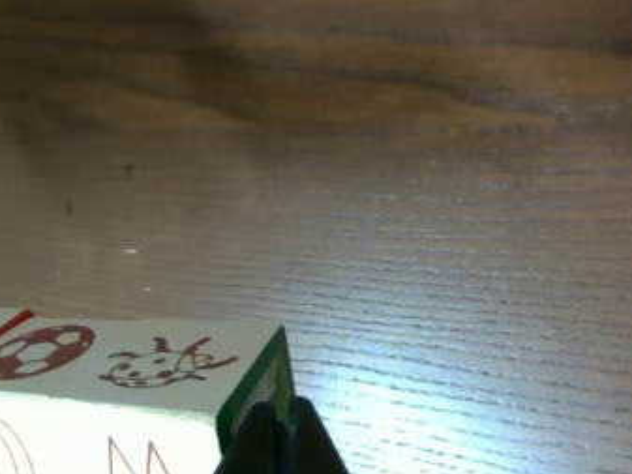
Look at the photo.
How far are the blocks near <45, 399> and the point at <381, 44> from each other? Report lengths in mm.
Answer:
161
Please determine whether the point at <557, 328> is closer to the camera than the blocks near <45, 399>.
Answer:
no
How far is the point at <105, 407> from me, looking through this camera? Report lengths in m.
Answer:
0.093
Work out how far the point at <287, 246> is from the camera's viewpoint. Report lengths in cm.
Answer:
22.9
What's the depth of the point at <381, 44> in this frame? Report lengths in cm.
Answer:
21.0
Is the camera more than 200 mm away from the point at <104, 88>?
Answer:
yes
